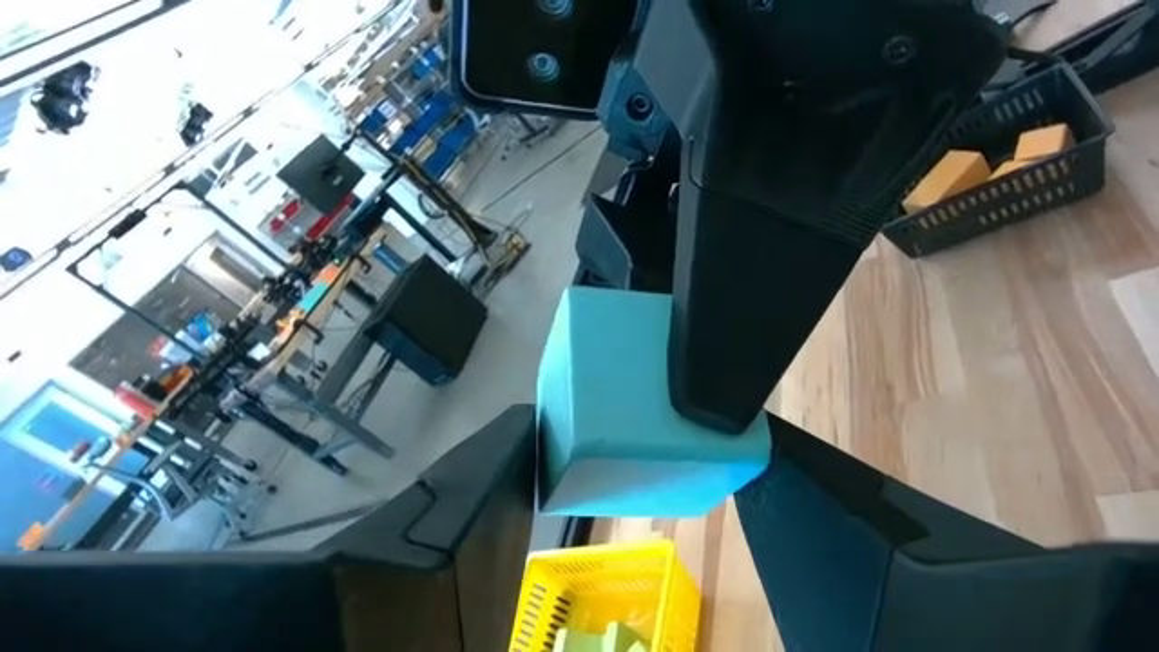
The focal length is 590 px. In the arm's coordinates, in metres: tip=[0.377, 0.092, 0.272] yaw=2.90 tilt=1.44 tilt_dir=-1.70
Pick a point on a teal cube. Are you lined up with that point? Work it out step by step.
Teal cube: at (625, 408)
Going straight down, the gripper lands: below the picture
Gap right in the picture ≈ 0.010 m
Gap up in the picture ≈ -0.019 m (measured in the arm's xy plane; from this camera angle, the point appears above the landing spot)
Picture right, in the arm's axes = (cos(yaw), sin(yaw)) = (cos(2.90), sin(2.90)) = (-0.971, 0.239)
Picture up, in the arm's axes = (-sin(yaw), cos(yaw)) = (-0.239, -0.971)
Move = gap right · picture right + gap up · picture up = 0.010 · (-0.971, 0.239) + (-0.019) · (-0.239, -0.971) = (-0.005, 0.021) m
Goal = tip + move = (0.377, 0.092) + (-0.005, 0.021) = (0.372, 0.113) m
Length of the move = √((-0.005)² + 0.021²) = 0.022 m
Lined up (within 0.02 m)? 0.022 ≥ 0.02, so no
